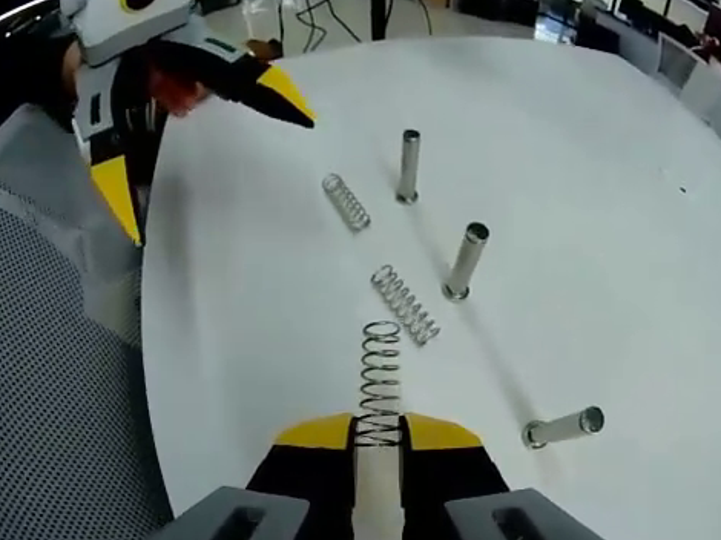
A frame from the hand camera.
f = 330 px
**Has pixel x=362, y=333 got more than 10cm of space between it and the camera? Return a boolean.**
True

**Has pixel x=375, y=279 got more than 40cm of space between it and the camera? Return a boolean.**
False

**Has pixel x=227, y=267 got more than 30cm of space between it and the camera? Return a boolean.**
False

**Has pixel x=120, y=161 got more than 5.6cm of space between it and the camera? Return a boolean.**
True

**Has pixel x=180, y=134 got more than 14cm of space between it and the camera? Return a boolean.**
True

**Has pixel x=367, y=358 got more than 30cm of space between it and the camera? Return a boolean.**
False

